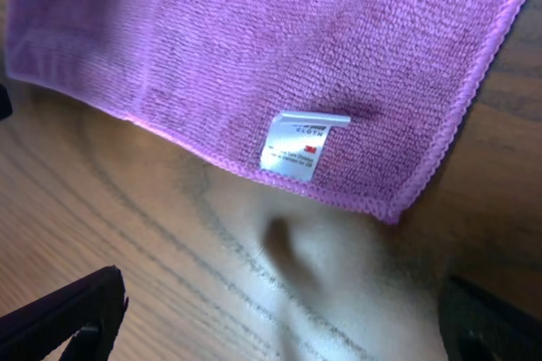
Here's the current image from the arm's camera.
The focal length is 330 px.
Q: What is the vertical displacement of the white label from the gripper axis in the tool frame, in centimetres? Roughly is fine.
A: up by 4 cm
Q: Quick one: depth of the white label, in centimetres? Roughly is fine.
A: 11 cm
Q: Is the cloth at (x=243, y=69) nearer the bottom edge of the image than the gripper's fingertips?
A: no
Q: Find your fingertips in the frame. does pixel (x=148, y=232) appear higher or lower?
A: higher
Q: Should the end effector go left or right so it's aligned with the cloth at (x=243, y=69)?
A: left
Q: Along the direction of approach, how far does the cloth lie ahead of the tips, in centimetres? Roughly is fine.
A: 6 cm
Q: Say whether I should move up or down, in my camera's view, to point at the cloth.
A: up
